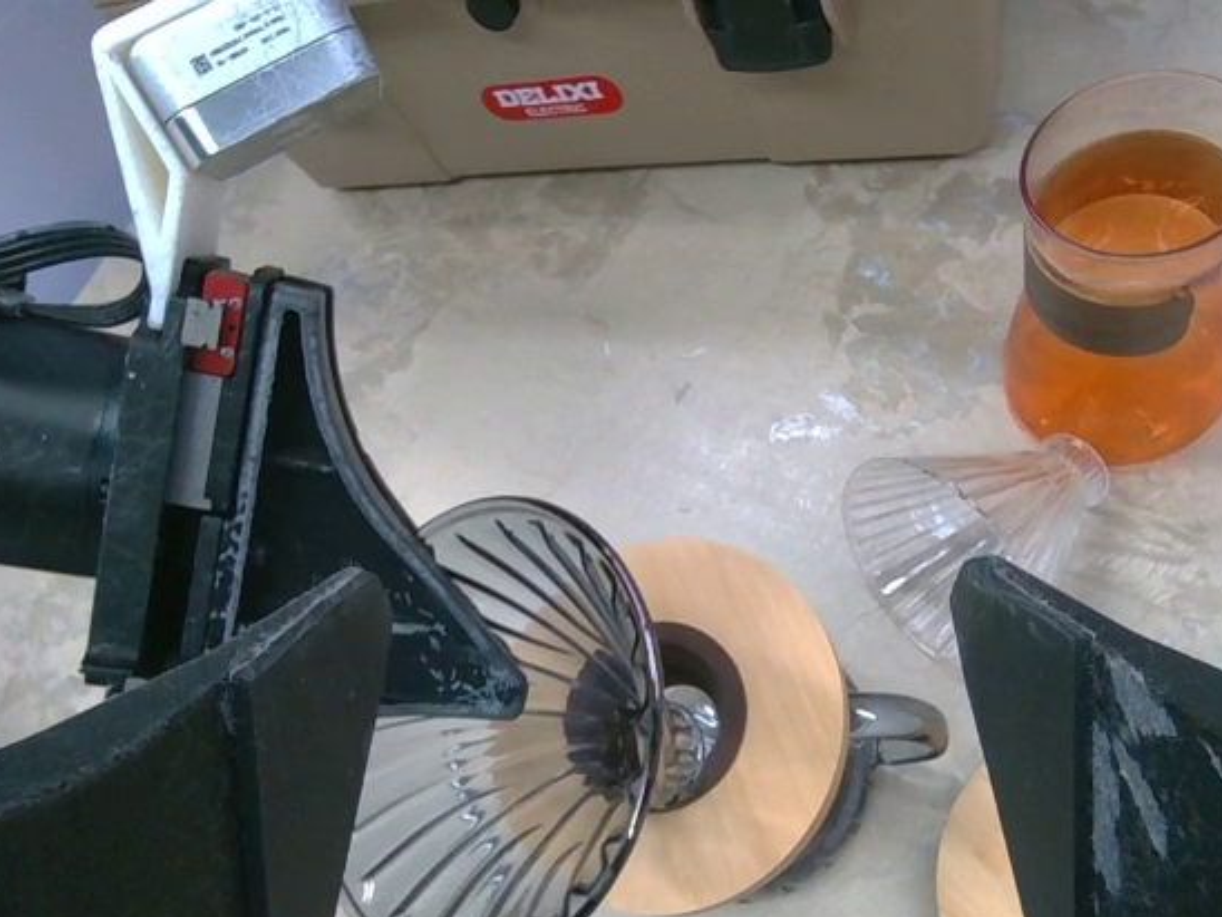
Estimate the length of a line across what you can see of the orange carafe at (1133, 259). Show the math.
Real size ≈ 12.8 cm
Endpoints: (1061, 431), (1211, 78)
Apparent size = √((1211 − 1061)² + (431 − 78)²) = 384 px
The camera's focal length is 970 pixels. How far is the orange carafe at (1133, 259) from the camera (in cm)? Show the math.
Distance from the camera = focal length × real size ÷ apparent size = 970 × 12.8 ÷ 384 = 32.3 cm
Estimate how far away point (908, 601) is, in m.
0.399
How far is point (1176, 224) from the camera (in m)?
0.324
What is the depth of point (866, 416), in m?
0.438
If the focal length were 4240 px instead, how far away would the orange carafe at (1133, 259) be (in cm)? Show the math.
Distance from the camera = focal length × real size ÷ apparent size = 4240 × 12.8 ÷ 384 = 141.3 cm
